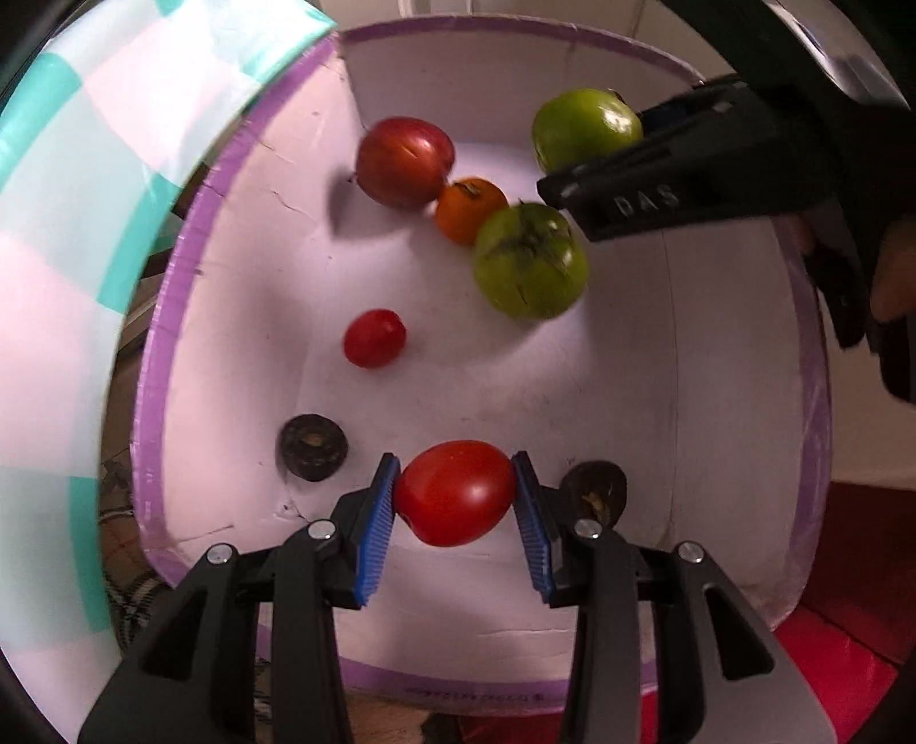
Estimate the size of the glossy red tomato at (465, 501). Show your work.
Actual span ≈ 3.2 cm
Endpoints: (424, 451), (489, 530)
Span in pixels = √((489 - 424)² + (530 - 451)²) = 102 px
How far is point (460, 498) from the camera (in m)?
0.10
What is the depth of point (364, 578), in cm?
6.6
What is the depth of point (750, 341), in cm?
13.1
